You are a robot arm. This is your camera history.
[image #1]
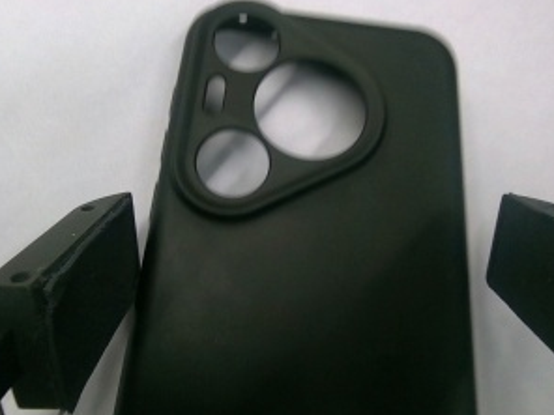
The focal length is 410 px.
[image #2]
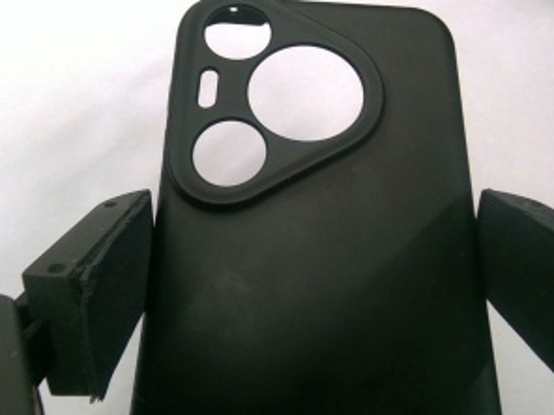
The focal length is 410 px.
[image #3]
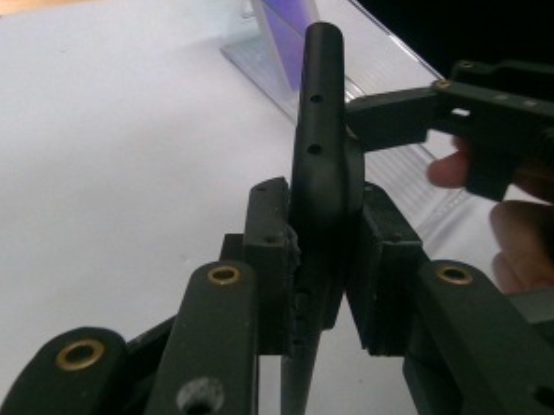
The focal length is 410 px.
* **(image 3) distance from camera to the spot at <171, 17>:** 38.5 centimetres.
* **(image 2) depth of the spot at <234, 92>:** 9.7 centimetres.
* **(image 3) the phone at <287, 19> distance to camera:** 33.9 centimetres.
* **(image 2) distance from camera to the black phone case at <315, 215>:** 8.8 centimetres.
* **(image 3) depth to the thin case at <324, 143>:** 9.2 centimetres.
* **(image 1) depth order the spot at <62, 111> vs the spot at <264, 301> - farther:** The spot at <62, 111>.
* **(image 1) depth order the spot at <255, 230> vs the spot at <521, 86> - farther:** The spot at <521, 86>.
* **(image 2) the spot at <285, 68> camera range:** 21.4 centimetres.
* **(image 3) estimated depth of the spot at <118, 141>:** 29.5 centimetres.
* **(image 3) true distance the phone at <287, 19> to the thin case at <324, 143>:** 28.5 centimetres.
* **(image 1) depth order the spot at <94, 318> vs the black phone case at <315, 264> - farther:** The black phone case at <315, 264>.
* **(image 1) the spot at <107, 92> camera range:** 11.6 centimetres.
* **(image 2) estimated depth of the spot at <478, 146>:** 21.0 centimetres.
